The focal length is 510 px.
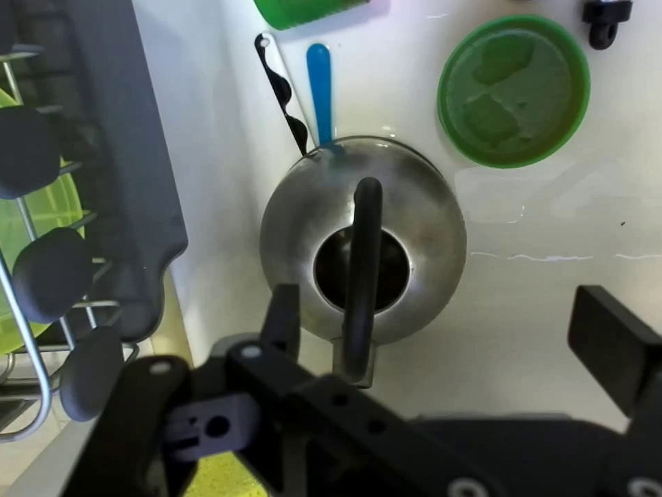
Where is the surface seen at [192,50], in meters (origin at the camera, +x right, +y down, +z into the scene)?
(-0.110, -0.158, 0.405)

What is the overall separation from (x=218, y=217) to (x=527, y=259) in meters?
0.305

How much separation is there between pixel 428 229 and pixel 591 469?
0.321 metres

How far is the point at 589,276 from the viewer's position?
0.500m

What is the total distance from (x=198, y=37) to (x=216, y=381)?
14.69 inches

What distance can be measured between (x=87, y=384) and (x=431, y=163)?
0.351 meters

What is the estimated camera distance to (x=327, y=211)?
0.391m

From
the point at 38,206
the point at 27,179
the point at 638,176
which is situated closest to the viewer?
the point at 27,179

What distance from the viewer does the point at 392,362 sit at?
570 millimetres

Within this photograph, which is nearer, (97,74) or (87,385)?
(87,385)

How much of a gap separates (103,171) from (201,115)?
0.113 metres

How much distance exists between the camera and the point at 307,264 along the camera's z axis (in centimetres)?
39.8

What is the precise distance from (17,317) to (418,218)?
27.1 centimetres

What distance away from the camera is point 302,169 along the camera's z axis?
1.420 ft

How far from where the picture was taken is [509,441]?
8.9 centimetres

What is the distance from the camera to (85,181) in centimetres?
33.1

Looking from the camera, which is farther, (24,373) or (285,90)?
(285,90)

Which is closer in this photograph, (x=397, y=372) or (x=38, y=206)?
(x=38, y=206)

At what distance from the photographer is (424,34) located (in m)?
0.447

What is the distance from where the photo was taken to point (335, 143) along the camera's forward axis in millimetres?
468

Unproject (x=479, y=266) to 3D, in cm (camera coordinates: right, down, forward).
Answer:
(15.2, 1.8, 51.5)

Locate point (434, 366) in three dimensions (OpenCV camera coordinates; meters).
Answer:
(0.115, 0.131, 0.562)

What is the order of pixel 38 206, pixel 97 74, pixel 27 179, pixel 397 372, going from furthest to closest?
pixel 397 372, pixel 97 74, pixel 38 206, pixel 27 179
